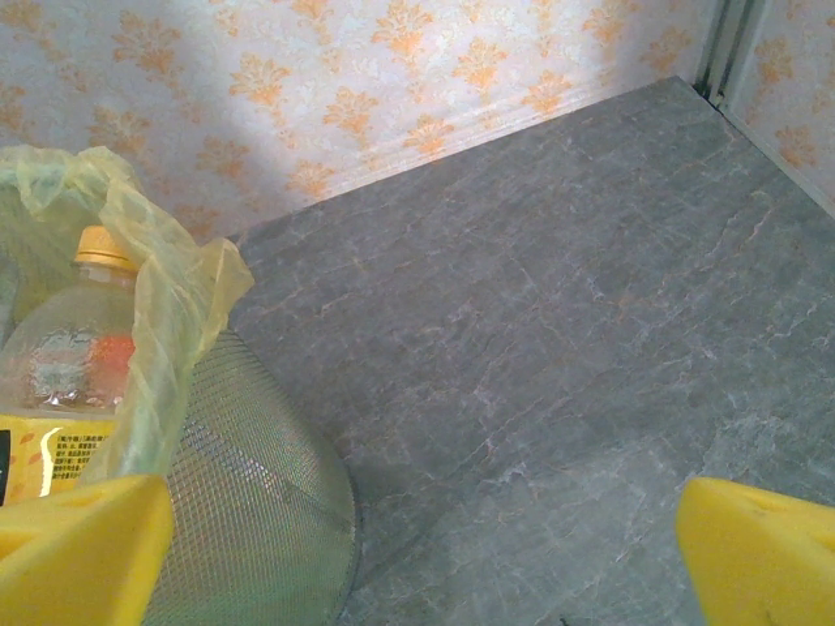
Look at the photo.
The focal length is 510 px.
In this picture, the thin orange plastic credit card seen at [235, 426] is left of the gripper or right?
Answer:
I'd need a view that shows the thin orange plastic credit card, and this one doesn't.
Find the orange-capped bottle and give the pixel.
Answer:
[95, 252]
